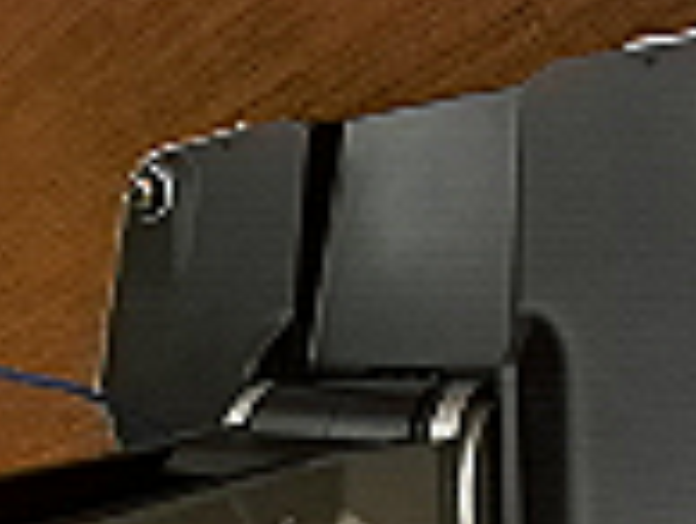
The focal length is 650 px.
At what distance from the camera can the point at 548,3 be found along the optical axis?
627mm

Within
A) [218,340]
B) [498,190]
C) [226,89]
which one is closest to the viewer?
[498,190]

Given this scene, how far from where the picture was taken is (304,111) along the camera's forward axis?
64.5 centimetres

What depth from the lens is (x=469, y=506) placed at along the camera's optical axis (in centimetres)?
34.6

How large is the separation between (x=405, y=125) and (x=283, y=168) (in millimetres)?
111

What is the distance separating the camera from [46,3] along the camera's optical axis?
110.0 centimetres

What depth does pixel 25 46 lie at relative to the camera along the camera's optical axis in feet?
3.712

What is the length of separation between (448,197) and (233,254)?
0.200 m

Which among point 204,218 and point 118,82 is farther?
point 118,82

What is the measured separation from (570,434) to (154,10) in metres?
0.879

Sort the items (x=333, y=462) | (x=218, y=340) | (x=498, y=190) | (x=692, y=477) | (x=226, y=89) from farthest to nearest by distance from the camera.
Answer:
(x=226, y=89) > (x=218, y=340) > (x=498, y=190) > (x=692, y=477) > (x=333, y=462)

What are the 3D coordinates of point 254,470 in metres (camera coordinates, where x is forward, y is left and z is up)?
(0.268, 0.038, -0.086)

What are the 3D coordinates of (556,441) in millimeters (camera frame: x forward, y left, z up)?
(409, -135, -117)

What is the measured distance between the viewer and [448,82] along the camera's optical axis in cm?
69.3

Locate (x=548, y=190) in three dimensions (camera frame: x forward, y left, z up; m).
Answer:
(0.443, -0.140, 0.050)

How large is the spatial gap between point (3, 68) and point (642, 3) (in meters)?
1.020

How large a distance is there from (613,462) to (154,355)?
0.413m

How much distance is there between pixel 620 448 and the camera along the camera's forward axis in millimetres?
395

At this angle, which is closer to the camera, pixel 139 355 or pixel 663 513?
pixel 663 513

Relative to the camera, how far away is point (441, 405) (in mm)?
369

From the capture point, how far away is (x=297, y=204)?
55.5 cm

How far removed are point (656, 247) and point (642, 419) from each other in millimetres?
110

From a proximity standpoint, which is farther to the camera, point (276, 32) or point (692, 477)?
point (276, 32)
